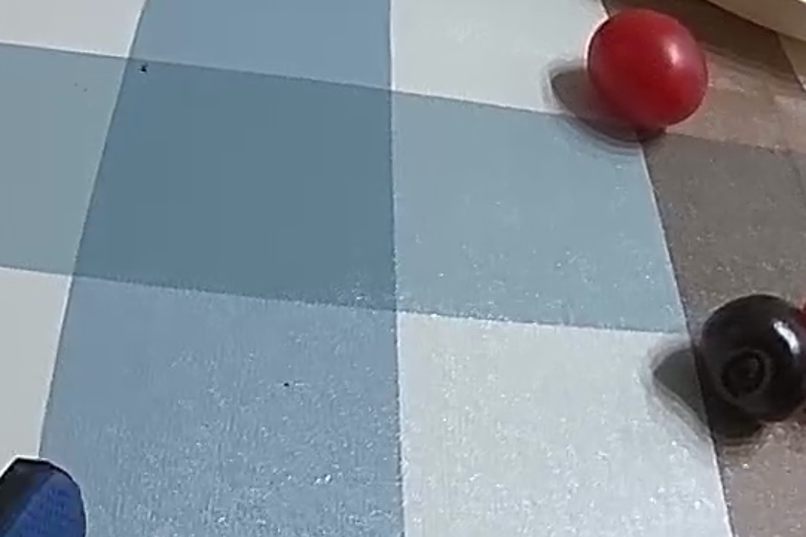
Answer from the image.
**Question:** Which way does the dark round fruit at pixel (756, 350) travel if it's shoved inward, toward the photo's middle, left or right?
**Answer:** left

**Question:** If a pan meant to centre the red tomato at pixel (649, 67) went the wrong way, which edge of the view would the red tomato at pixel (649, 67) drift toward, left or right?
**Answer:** right

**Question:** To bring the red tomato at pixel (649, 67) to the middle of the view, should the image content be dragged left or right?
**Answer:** left

